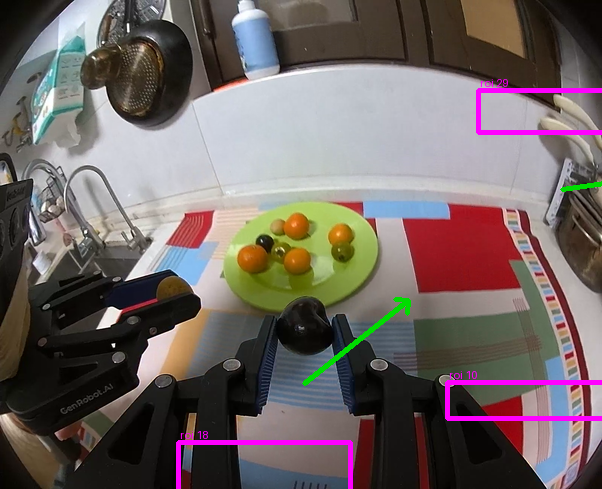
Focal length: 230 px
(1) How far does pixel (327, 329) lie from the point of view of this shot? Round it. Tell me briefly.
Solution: Roughly 0.11 metres from the viewpoint.
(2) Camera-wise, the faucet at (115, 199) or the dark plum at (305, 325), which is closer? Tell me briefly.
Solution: The nearer one is the dark plum.
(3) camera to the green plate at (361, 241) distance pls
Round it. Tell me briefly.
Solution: Maybe 0.31 metres.
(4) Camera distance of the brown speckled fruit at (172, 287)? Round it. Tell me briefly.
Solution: Depth: 0.13 metres.
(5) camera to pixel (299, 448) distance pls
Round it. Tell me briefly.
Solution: I'd say 0.16 metres.
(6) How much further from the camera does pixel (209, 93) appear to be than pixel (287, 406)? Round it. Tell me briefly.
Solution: Estimated 0.11 metres.
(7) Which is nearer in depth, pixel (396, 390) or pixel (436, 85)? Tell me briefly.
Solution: Looks like pixel (396, 390).
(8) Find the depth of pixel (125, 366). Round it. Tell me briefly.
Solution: It's 0.07 metres away.
